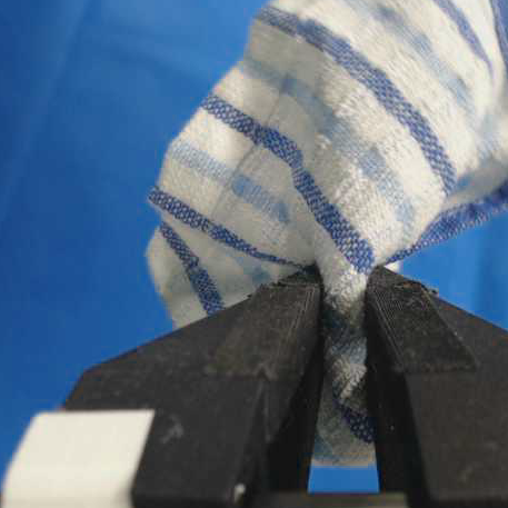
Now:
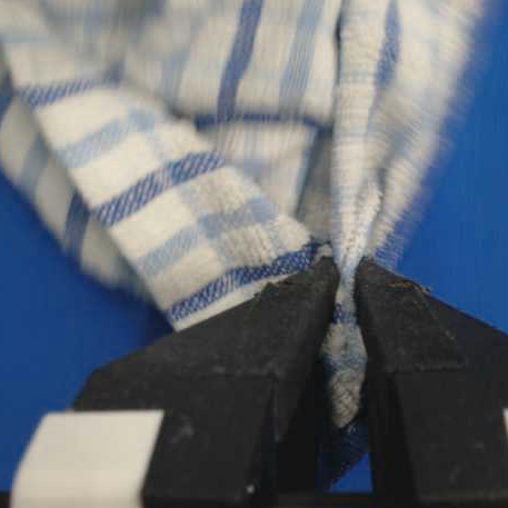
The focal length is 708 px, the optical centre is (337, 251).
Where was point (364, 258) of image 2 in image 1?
moved
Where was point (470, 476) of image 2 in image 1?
on the gripper
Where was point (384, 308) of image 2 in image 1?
on the gripper
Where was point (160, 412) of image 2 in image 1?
on the gripper
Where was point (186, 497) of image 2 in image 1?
on the gripper
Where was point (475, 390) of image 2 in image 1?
on the gripper
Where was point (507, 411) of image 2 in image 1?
on the gripper
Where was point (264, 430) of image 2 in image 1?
on the gripper
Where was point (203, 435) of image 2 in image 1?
on the gripper
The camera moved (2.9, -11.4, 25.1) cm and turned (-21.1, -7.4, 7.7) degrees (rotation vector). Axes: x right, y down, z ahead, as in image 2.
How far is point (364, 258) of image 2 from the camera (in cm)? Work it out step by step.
Match in image 1: it moved, so can't triangulate
Depth by eye ≈ 14.1 cm
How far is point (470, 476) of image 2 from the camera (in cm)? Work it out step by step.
Match in image 1: it moves with the camera, so can't triangulate
Depth by eye ≈ 6.8 cm
